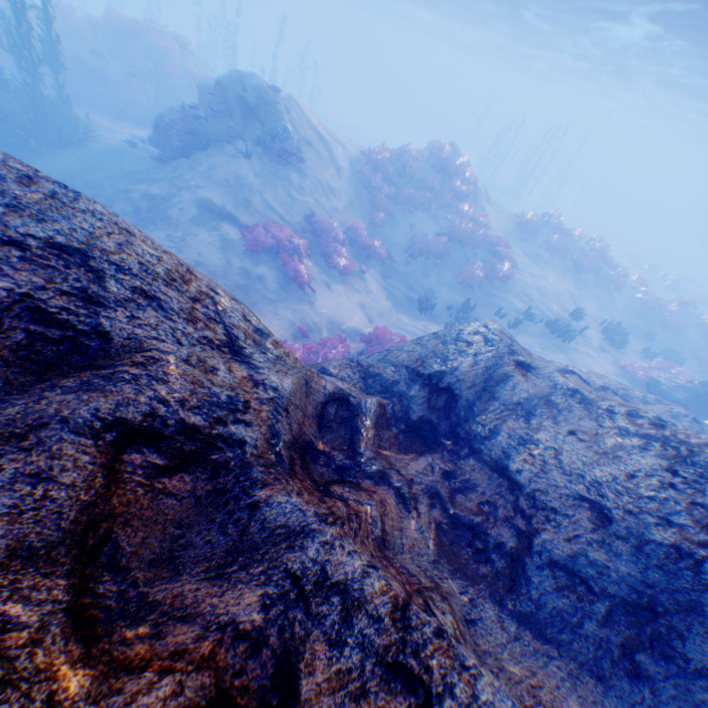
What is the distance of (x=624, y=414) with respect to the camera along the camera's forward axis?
19.4 ft

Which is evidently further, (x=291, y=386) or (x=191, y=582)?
(x=291, y=386)

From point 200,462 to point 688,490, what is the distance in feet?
17.4

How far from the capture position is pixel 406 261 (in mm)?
17141

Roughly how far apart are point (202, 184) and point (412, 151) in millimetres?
11207

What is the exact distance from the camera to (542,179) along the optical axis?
75062 mm

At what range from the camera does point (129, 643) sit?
5.45ft

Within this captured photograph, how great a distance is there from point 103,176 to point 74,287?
15606mm

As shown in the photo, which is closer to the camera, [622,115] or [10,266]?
[10,266]

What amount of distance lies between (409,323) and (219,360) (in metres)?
12.7

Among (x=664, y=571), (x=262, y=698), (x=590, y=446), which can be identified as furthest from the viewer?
(x=590, y=446)

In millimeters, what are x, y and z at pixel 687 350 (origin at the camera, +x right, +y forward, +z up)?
(19683, 20891, 228)

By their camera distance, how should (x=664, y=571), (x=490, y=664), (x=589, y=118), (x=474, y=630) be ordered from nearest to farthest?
(x=490, y=664)
(x=474, y=630)
(x=664, y=571)
(x=589, y=118)

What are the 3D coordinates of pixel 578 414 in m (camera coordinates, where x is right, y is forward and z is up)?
(3.75, 5.92, -1.01)

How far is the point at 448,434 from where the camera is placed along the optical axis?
539 centimetres

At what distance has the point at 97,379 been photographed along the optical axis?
2152 millimetres

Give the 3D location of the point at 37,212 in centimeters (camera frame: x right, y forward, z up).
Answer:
(-205, 229, 91)

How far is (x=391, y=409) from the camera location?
498cm

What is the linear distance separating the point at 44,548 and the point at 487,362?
566cm

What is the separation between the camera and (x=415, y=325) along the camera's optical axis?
48.7 ft

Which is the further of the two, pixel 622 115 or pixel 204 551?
pixel 622 115

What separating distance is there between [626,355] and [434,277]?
10.3 m

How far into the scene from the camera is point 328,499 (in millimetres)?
3043
